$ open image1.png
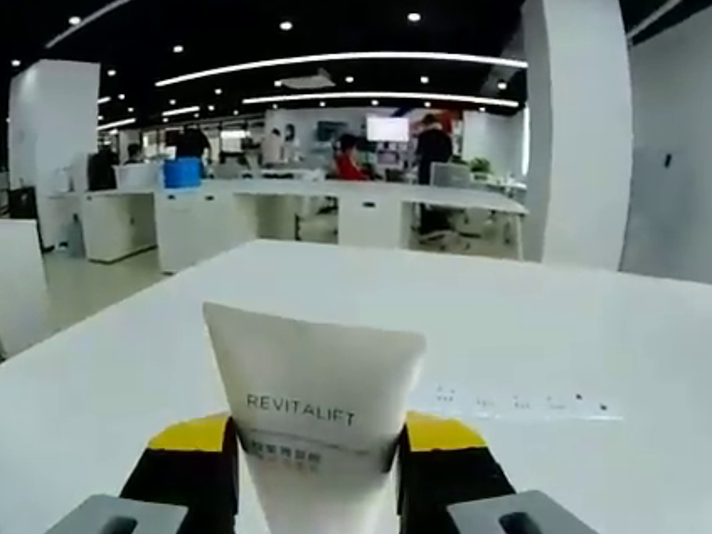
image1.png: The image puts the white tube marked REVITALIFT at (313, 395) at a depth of 0.09 m.
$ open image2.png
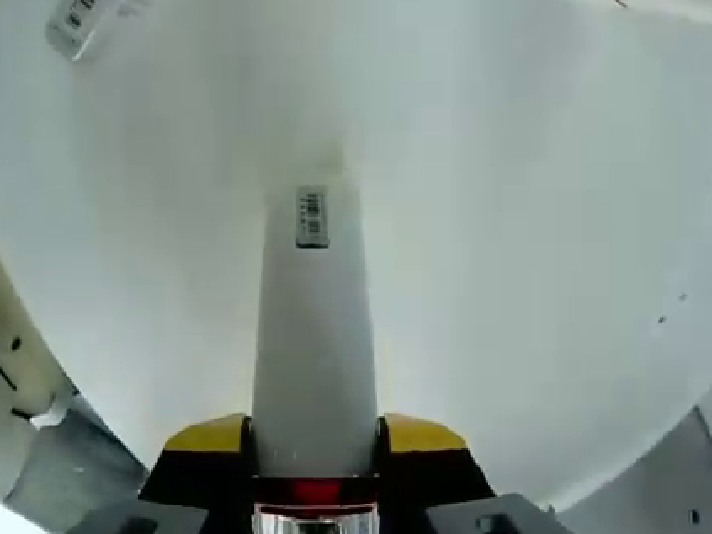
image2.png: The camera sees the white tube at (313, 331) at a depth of 0.11 m.
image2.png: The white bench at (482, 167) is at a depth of 0.17 m.
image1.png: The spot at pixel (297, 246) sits 0.89 m from the camera.
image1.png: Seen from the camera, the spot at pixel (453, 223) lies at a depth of 3.96 m.
